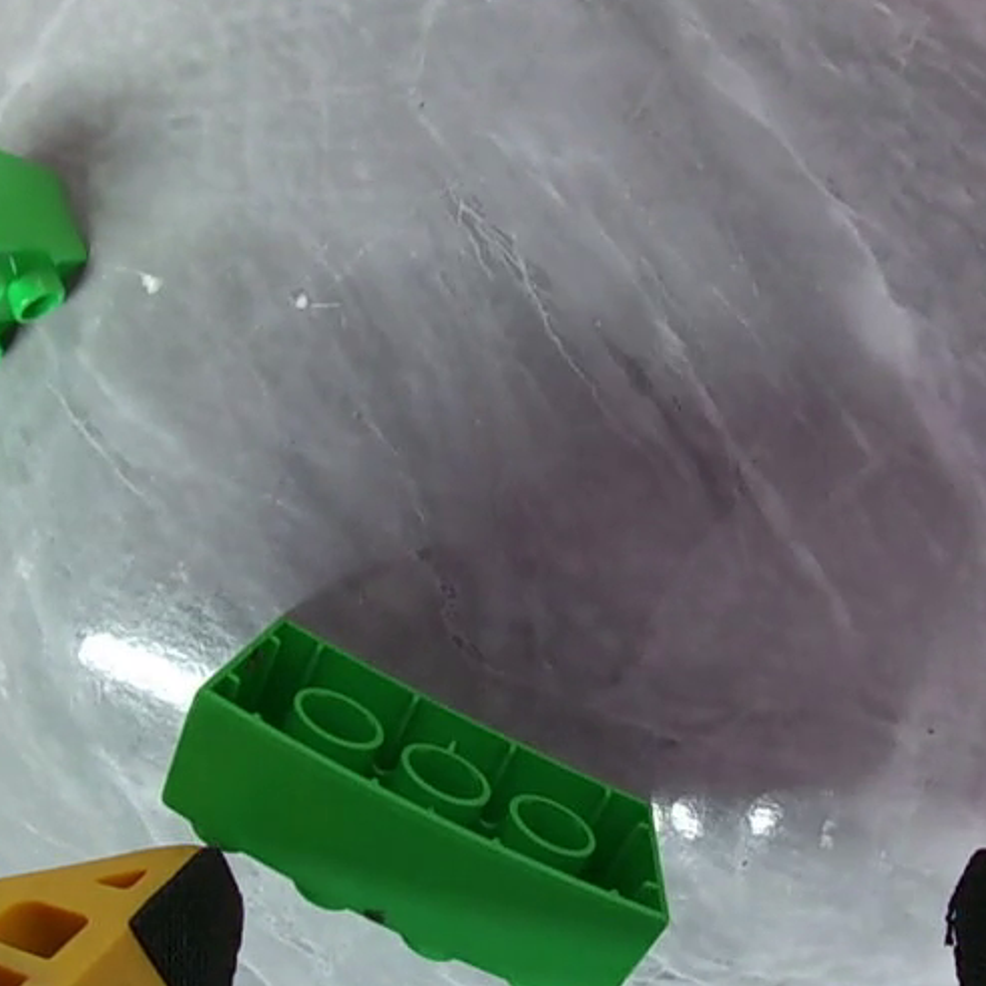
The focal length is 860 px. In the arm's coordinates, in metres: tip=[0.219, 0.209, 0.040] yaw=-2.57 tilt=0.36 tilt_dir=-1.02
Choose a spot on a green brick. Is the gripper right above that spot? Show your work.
Green brick: at (398, 812)
Where the gripper would land: (608, 896)
Gap right in the picture ≈ -0.023 m
Gap up in the picture ≈ 0.012 m
Picture right, in the arm's axes = (cos(yaw), sin(yaw)) = (cos(-2.57), sin(-2.57)) = (-0.841, -0.541)
Picture up, in the arm's axes = (-sin(yaw), cos(yaw)) = (0.541, -0.841)
Move = gap right * picture right + gap up * picture up = -0.023 * (-0.841, -0.541) + 0.012 * (0.541, -0.841) = (0.026, 0.002) m
Target = tip + move = (0.219, 0.209) + (0.026, 0.002) = (0.245, 0.211) m
Length of the move = sqrt(0.026^2 + 0.002^2) = 0.026 m
Lined up (within 0.02 m)? 0.026 >= 0.02, so no
